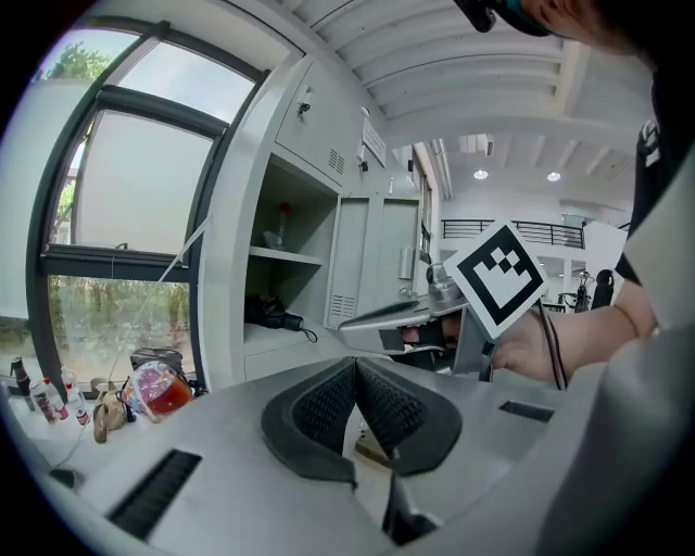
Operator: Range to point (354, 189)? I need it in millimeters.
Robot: From where the picture was taken, point (354, 189) is about 536 millimeters away.
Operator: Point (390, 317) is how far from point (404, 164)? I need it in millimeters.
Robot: Measured in 3D, the distance from point (404, 164) to point (390, 317) is 2884 millimeters.
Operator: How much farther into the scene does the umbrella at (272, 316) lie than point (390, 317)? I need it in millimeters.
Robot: The additional distance from the camera to the umbrella at (272, 316), beyond point (390, 317), is 268 millimeters.
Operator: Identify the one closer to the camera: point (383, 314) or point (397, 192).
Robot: In the depth comparison of point (383, 314) and point (397, 192), the closer one is point (383, 314).
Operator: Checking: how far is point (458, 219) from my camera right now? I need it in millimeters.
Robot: Measured from the camera, point (458, 219) is 5589 millimeters away.
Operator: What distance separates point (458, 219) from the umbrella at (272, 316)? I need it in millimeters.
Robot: The real-world distance between point (458, 219) and the umbrella at (272, 316) is approximately 7274 millimeters.
